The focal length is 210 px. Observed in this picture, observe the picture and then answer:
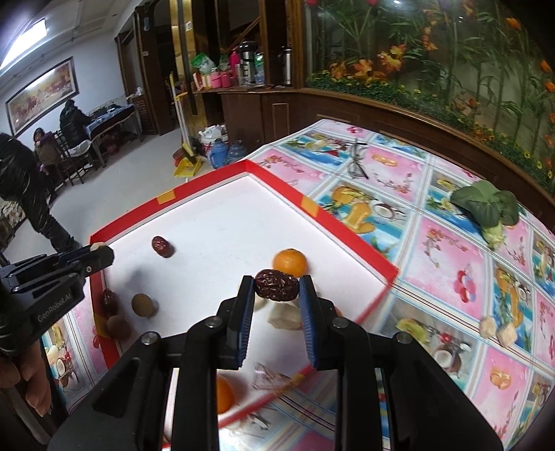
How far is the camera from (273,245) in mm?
223

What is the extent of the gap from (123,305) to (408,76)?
1.316m

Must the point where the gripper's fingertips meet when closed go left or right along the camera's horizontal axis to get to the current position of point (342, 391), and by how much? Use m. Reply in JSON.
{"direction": "right", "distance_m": 0.017}

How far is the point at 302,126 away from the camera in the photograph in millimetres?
1269

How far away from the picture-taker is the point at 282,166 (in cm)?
34.3

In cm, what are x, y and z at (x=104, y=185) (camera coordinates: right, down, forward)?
(-208.5, -53.5, 196.7)

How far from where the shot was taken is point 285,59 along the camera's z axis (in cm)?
108.0

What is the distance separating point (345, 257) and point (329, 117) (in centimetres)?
115.4

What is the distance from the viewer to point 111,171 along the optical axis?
2207mm

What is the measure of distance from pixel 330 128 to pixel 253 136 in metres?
1.068

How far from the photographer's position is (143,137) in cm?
298.3

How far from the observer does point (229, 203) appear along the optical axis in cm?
27.1

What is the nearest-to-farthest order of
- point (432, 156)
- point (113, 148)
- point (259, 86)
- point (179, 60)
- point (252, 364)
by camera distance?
point (252, 364)
point (432, 156)
point (259, 86)
point (179, 60)
point (113, 148)

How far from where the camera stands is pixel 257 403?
10.3 cm

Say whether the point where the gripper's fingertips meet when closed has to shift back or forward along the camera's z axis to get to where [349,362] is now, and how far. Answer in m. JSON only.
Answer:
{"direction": "back", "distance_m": 0.077}

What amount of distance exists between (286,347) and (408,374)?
0.122 meters

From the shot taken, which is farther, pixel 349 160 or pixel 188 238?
pixel 349 160

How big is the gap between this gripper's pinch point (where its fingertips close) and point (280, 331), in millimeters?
56

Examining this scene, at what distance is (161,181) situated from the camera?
1818mm

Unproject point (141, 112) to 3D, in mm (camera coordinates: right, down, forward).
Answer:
(-2276, -1985, 2714)

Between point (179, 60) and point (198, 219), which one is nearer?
point (198, 219)

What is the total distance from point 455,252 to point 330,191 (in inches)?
7.92

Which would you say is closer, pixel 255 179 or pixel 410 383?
pixel 410 383

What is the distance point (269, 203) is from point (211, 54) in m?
1.915

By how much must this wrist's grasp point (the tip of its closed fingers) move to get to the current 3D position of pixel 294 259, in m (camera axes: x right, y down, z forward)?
(0.015, -0.011, 0.049)

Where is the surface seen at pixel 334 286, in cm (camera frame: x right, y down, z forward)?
(5.5, 5.3, 18.8)

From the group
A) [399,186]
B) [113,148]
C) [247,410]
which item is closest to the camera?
[247,410]
